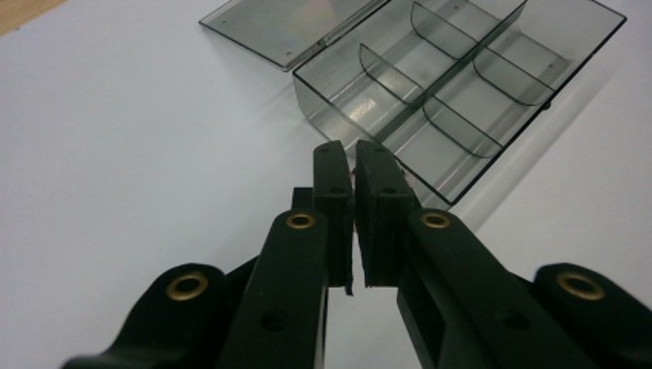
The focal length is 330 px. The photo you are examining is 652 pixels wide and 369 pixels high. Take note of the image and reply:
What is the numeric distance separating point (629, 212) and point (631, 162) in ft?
0.126

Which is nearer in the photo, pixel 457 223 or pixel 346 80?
pixel 457 223

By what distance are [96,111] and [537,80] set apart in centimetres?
33.7

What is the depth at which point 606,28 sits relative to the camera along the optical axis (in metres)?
0.223

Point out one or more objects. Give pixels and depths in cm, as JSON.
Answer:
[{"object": "organizer box", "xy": [462, 85], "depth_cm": 25.0}]

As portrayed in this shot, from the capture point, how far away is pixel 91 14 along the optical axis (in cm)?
29.6

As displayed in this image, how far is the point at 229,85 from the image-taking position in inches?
10.26

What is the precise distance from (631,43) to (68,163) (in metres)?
0.439

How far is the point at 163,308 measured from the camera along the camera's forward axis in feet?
0.184

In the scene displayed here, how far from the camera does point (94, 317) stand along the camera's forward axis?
7.74 inches

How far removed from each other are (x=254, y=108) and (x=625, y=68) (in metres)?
0.285

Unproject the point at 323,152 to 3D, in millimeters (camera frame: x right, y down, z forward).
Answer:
(-1, -10, 108)

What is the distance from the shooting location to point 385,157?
0.102m

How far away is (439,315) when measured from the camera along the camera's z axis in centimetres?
6.7

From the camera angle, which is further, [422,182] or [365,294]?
[365,294]

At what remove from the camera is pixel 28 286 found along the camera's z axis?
0.673ft

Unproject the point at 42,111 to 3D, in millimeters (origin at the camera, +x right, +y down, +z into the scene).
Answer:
(-220, -57, 257)

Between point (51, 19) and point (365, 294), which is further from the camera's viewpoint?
point (51, 19)
